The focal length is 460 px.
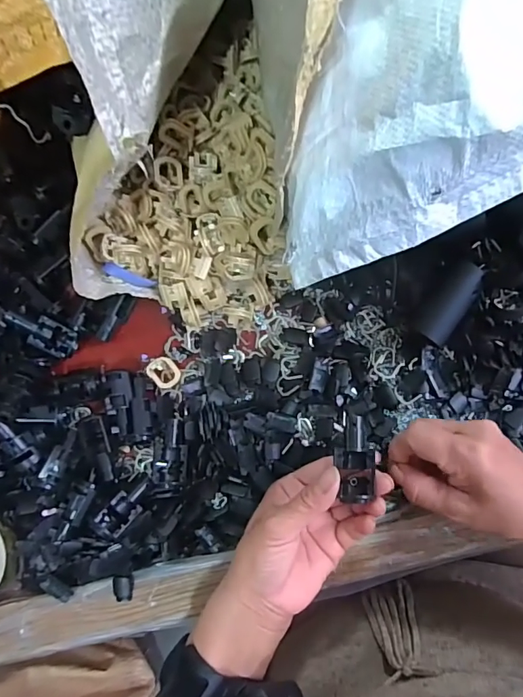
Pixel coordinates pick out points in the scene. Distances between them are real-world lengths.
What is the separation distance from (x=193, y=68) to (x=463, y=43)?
0.240 meters

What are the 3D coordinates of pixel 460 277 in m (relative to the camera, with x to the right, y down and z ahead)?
(0.147, -0.049, 0.329)

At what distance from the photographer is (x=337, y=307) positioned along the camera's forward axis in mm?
379

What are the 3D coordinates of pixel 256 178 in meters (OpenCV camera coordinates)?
(0.000, -0.124, 0.367)

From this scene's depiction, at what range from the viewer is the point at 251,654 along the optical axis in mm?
270

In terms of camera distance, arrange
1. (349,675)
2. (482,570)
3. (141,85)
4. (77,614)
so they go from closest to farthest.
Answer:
(141,85) → (349,675) → (77,614) → (482,570)

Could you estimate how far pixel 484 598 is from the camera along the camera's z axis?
353 mm

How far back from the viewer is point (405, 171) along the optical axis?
281 millimetres

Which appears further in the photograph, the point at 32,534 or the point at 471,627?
the point at 32,534

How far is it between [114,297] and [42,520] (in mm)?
186

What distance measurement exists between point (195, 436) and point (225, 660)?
163mm

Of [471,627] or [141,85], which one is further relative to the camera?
[471,627]

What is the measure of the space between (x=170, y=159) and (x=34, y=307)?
0.520ft

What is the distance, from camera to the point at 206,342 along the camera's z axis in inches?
15.42

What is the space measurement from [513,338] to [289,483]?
0.206 metres

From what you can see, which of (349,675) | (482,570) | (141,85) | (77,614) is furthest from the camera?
(482,570)

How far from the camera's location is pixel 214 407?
370mm

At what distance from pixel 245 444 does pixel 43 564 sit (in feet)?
0.596

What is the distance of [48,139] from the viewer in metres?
0.410

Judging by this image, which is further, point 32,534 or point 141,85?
point 32,534

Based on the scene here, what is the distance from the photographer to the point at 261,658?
0.272 metres

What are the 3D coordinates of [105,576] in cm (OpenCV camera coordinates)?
(-12.0, 18.0, 35.3)

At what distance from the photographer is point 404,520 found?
1.090 feet
